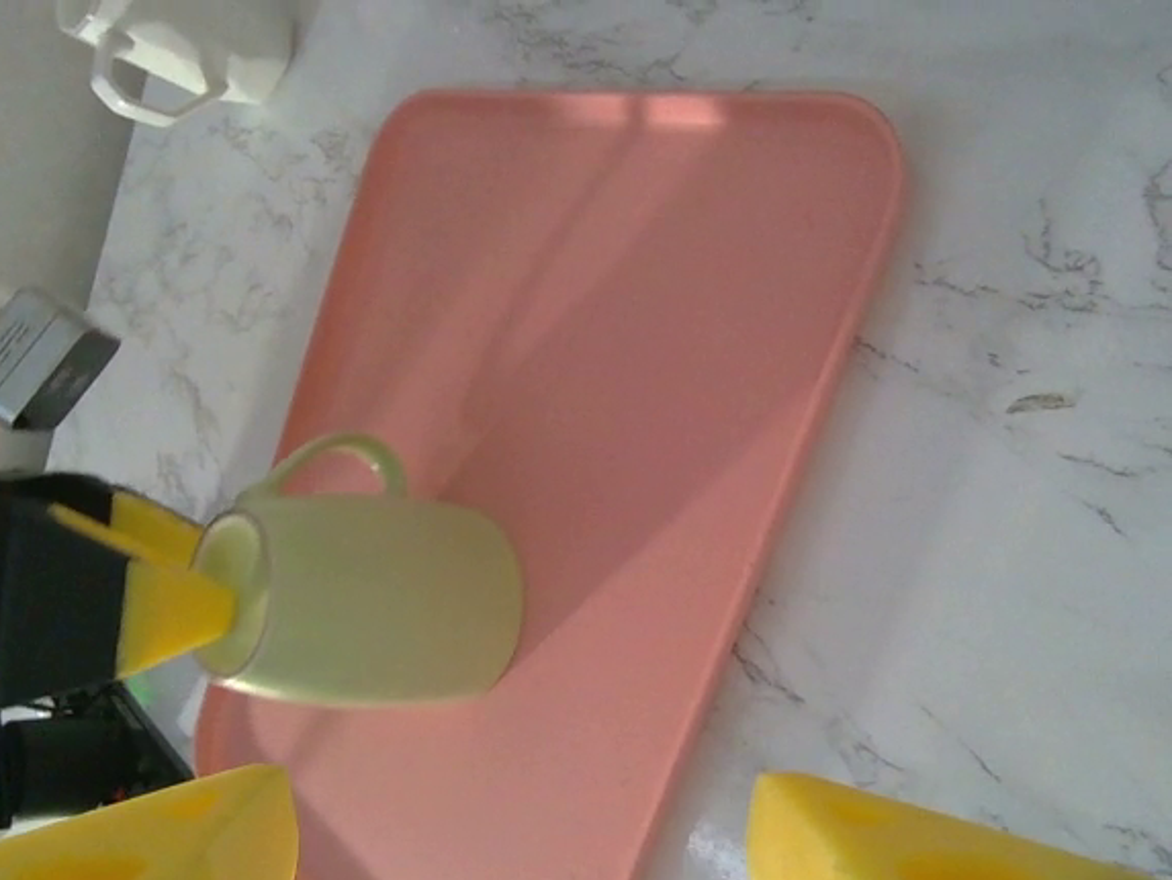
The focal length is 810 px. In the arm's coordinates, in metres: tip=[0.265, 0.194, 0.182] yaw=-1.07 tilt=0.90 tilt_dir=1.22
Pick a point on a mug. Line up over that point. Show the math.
Mug: pixel (375, 598)
Spot straight below the gripper: (921, 726)
Error right in the image ≈ -0.151 m
Error up in the image ≈ 0.039 m
Image right, in the arm's axes = (cos(yaw), sin(yaw)) = (cos(-1.07), sin(-1.07)) = (0.480, -0.877)
Image up, in the arm's axes = (-sin(yaw), cos(yaw)) = (0.877, 0.480)
Move = error right · image right + error up · image up = -0.151 · (0.480, -0.877) + 0.039 · (0.877, 0.480) = (-0.038, 0.151) m
Goal = tip + move = (0.265, 0.194) + (-0.038, 0.151) = (0.227, 0.345) m
Length of the move = √((-0.038)² + 0.151²) = 0.156 m
Lined up before moving (within 0.02 m)? 0.156 ≥ 0.02, so no
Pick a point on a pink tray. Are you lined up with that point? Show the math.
Pink tray: pixel (592, 308)
Spot straight below the gripper: (921, 726)
Error right in the image ≈ -0.103 m
Error up in the image ≈ 0.152 m
Image right, in the arm's axes = (cos(yaw), sin(yaw)) = (cos(-1.07), sin(-1.07)) = (0.480, -0.877)
Image up, in the arm's axes = (-sin(yaw), cos(yaw)) = (0.877, 0.480)
Move = error right · image right + error up · image up = -0.103 · (0.480, -0.877) + 0.152 · (0.877, 0.480) = (0.084, 0.163) m
Goal = tip + move = (0.265, 0.194) + (0.084, 0.163) = (0.349, 0.357) m
Length of the move = √(0.084² + 0.163²) = 0.183 m
Lined up (within 0.02 m)? 0.183 ≥ 0.02, so no
